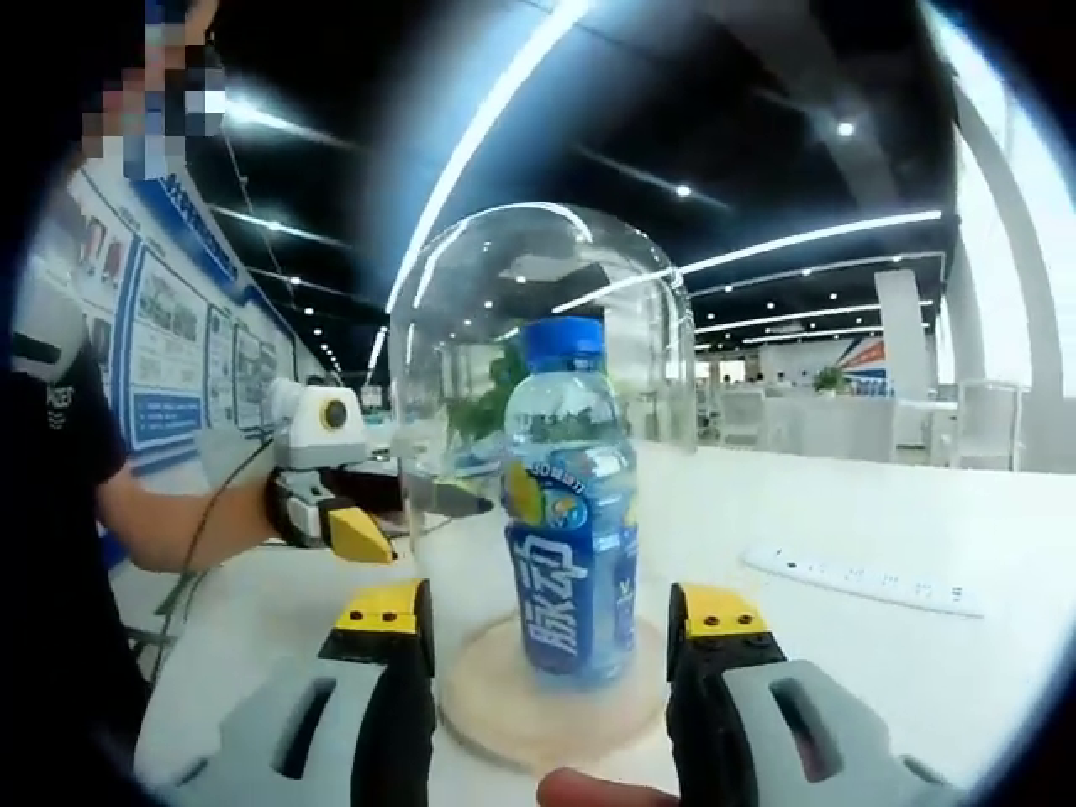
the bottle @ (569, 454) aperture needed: 6.1 cm.
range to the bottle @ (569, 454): 15.2 cm.
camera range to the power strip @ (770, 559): 31.9 cm.
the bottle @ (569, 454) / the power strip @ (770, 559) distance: 32.3 cm.
